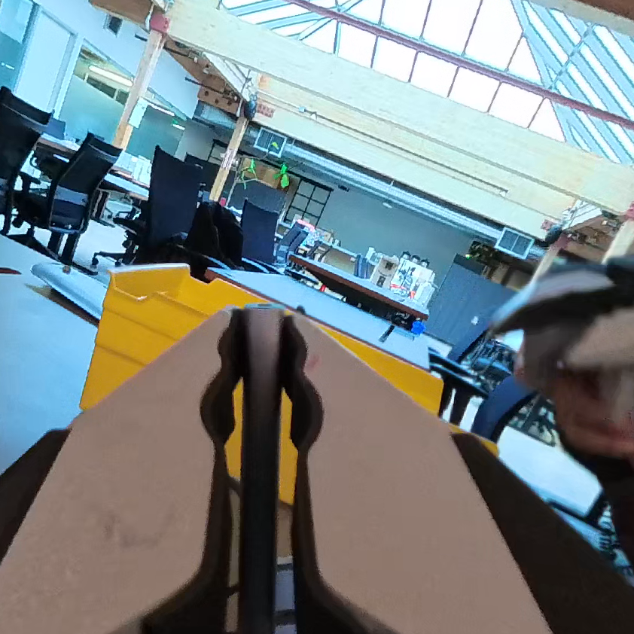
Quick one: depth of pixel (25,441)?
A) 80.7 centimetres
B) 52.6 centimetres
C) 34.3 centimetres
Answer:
C)
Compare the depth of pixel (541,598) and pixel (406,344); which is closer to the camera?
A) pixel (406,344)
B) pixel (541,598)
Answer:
B)
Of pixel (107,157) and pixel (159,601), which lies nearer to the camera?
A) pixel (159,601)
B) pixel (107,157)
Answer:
A)
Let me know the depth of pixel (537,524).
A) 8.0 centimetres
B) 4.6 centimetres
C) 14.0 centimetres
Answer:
A)
